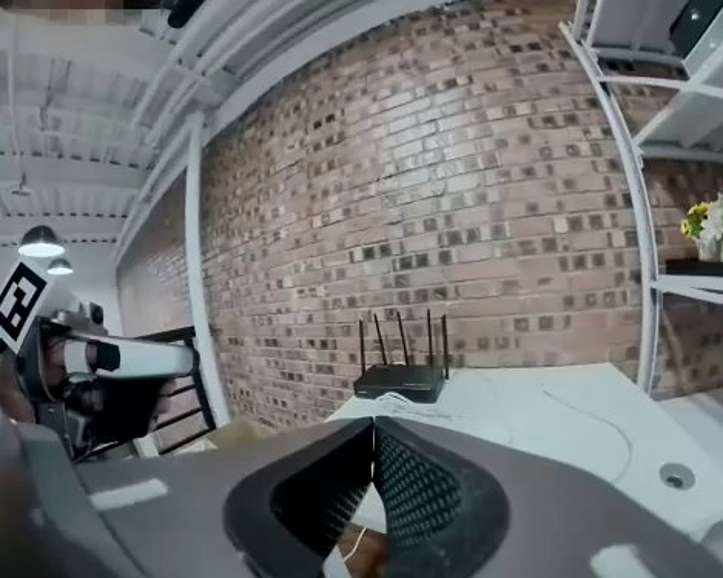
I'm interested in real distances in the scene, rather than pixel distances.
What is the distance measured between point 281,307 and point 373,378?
2.194 ft

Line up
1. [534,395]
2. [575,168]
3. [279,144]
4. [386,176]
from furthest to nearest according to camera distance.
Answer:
[279,144] > [386,176] > [575,168] > [534,395]

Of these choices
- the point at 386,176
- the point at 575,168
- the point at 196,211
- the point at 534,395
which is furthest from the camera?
the point at 196,211

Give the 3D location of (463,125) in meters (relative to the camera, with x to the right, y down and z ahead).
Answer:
(0.343, -0.576, 0.677)

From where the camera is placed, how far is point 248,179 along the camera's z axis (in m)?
1.226

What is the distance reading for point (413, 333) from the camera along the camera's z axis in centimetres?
81.5

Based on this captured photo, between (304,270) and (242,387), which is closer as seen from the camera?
(304,270)

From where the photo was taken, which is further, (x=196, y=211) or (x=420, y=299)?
(x=196, y=211)

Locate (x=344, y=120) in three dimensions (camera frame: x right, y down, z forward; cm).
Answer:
(-8.3, -73.5, 90.3)

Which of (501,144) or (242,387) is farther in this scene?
(242,387)

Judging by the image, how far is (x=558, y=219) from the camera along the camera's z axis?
21.99 inches

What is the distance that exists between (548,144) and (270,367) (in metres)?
1.577

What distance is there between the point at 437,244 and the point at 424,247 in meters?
0.044

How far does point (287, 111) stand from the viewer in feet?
3.490

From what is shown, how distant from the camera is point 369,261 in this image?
2.908ft

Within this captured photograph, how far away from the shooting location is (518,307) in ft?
2.082

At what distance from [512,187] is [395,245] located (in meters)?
0.443

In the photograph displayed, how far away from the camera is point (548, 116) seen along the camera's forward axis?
532 mm

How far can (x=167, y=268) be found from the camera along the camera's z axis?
77.40 inches

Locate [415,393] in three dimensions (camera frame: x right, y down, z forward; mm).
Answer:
(139, 273, 557)

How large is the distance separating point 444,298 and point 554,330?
0.373 metres

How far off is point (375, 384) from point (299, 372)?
2.015ft

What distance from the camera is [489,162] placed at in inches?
25.60
